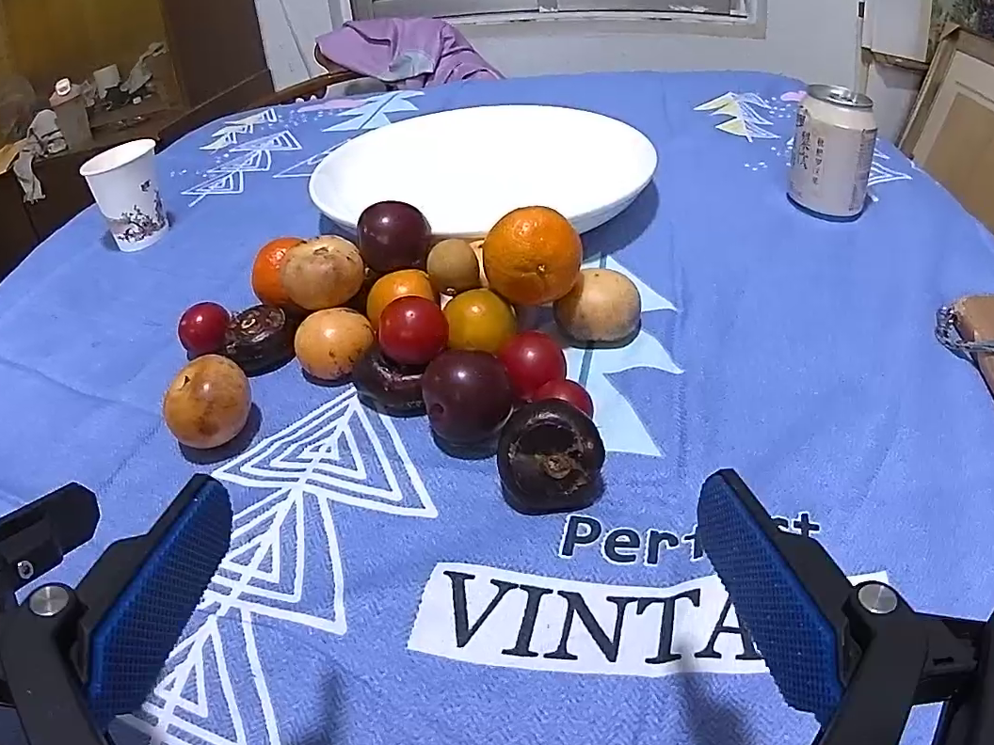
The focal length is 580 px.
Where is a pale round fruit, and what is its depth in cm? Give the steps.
Position in the image: (602, 307)
Opposite edges: (554, 305), (640, 305)
Apparent size = 640 - 554 = 86 px
Real size ≈ 4.3 cm
Depth = focal length * real size / apparent size = 580 * 4.3 / 86 = 29.0 cm
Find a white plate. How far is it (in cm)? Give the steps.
Position in the image: (466, 166)
Opposite edges: (310, 180), (656, 162)
Apparent size = sqrt((656 - 310)^2 + (180 - 162)^2) = 346 px
Real size ≈ 25.7 cm
Depth = focal length * real size / apparent size = 580 * 25.7 / 346 = 43.1 cm
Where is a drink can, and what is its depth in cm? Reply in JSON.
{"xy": [827, 171], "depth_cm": 35.0}
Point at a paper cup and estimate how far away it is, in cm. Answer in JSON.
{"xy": [121, 175], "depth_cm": 41.2}
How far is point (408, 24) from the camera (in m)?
1.195
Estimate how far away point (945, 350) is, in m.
0.240
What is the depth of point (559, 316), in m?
0.287
